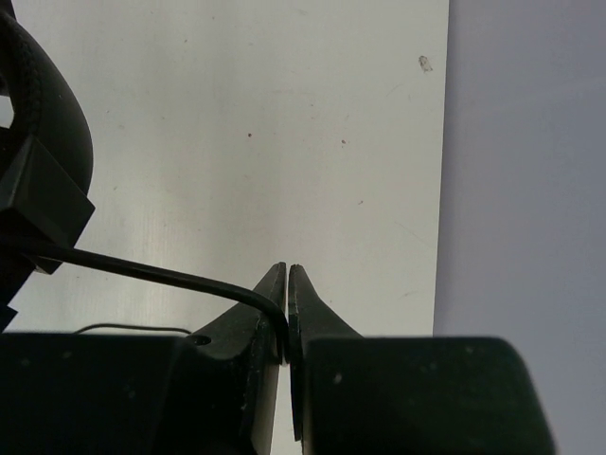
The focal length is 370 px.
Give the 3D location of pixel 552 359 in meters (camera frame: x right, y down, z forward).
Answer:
(0.326, 0.165, 0.479)

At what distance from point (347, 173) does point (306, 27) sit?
208mm

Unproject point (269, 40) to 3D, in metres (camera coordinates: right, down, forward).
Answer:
(-0.044, -0.249, 0.476)

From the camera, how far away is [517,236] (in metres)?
0.527

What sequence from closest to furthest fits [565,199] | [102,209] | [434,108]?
[102,209], [565,199], [434,108]

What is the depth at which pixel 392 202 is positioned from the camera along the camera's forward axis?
0.584 meters

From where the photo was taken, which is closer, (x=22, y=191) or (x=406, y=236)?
(x=22, y=191)

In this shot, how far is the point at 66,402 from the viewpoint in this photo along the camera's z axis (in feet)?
0.100

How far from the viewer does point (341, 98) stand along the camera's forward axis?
1.745 feet

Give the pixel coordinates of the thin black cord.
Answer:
(142, 273)

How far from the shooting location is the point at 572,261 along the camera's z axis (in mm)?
465

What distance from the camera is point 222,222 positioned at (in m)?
0.453

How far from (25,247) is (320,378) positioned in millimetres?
90

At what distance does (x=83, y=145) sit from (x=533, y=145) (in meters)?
0.567

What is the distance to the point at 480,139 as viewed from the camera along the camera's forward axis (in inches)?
23.05

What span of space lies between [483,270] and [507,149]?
0.186 meters

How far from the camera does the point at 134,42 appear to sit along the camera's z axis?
400mm

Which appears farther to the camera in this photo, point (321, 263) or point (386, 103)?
point (386, 103)
